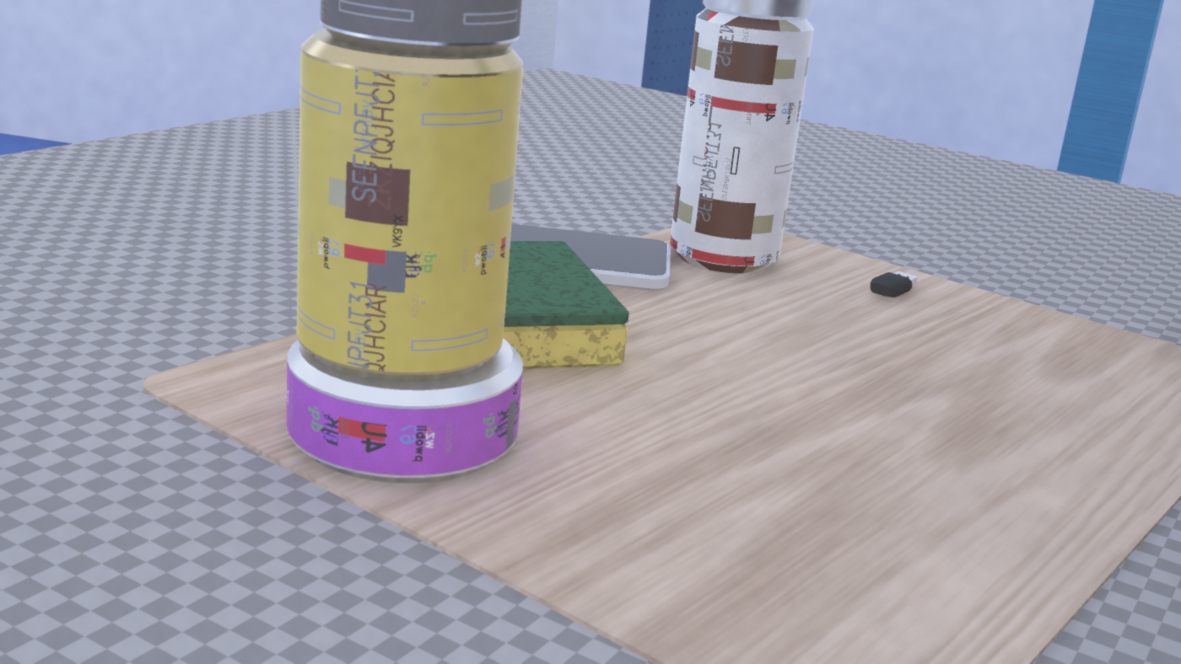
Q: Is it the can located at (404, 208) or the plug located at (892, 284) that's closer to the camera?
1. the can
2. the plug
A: 1. the can
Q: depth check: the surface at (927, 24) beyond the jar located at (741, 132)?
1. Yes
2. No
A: 1. Yes
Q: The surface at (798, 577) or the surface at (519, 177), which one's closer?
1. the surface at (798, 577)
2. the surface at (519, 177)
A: 1. the surface at (798, 577)
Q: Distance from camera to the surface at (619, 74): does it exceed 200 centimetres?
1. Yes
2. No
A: 1. Yes
